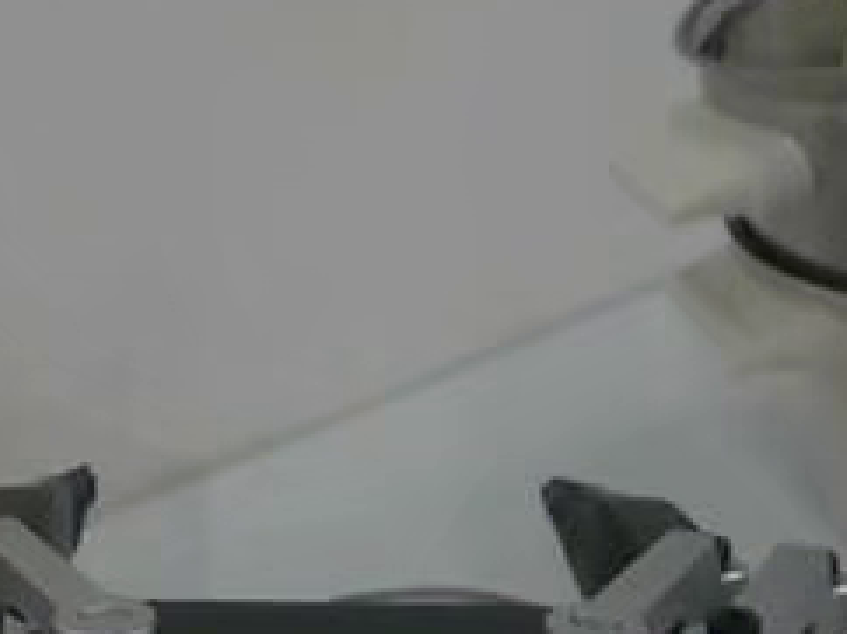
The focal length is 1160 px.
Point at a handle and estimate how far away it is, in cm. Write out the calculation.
Position in the image: (712, 169)
Edges: (614, 172), (798, 148)
Span in pixels = √((798 - 614)² + (172 - 148)²) = 186 px
Actual span ≈ 6.1 cm
Depth = focal length · actual span / span in pixels = 1160 · 6.1 / 186 = 38.0 cm
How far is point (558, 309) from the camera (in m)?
0.741
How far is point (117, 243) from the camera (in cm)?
71.8
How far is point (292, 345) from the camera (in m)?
0.739
